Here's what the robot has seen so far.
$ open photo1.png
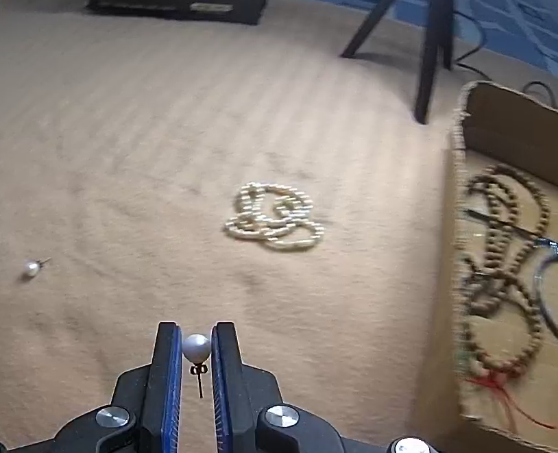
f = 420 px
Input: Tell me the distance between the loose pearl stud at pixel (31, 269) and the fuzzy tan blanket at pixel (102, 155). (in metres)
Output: 0.110 m
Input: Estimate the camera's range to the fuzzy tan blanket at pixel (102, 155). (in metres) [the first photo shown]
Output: Maybe 0.290 m.
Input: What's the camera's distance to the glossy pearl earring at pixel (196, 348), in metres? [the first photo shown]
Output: I'd say 0.118 m.
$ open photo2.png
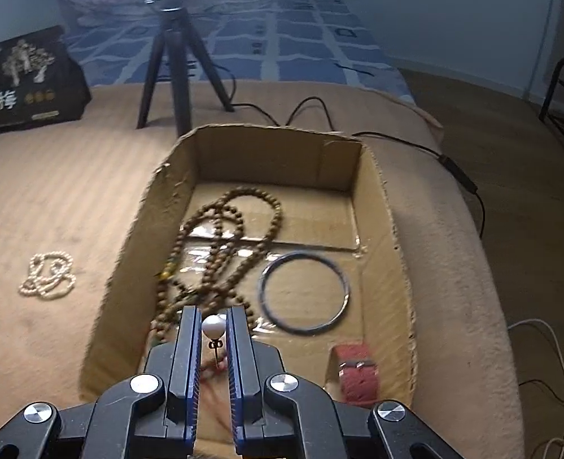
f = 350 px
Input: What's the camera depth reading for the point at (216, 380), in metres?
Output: I'd say 0.208 m.
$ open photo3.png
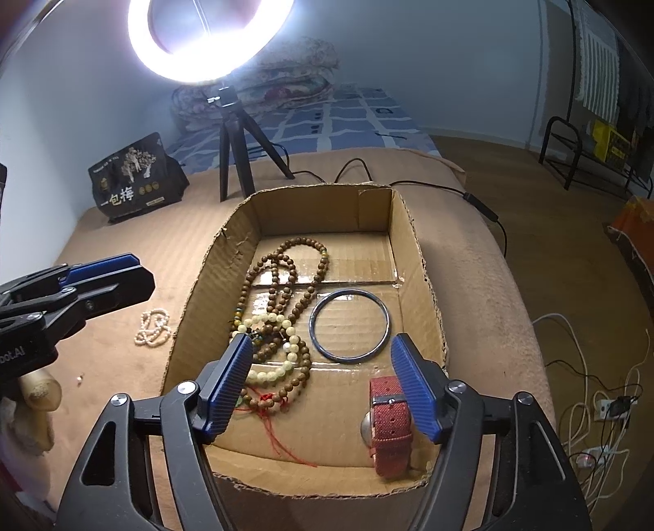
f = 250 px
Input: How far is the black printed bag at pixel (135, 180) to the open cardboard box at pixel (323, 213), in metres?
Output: I get 0.416 m.
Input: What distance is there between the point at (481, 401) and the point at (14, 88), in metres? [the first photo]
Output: Close to 0.463 m.
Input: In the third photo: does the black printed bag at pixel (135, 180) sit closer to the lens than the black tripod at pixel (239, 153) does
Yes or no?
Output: no
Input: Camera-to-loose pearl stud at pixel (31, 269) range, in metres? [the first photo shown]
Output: 0.217 m from the camera.
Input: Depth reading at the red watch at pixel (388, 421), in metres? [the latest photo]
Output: Approximately 0.107 m.
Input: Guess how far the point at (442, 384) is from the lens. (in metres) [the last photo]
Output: Estimated at 0.073 m.
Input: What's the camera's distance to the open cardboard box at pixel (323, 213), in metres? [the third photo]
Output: I'd estimate 0.276 m.
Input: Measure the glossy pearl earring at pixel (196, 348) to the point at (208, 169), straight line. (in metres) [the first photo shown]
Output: My estimate is 0.188 m.
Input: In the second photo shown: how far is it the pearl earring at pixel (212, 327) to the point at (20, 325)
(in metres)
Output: Roughly 0.213 m.
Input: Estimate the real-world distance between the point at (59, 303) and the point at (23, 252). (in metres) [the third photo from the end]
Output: roughly 0.049 m
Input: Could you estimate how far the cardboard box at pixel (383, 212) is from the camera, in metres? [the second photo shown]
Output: Its depth is about 0.254 m.
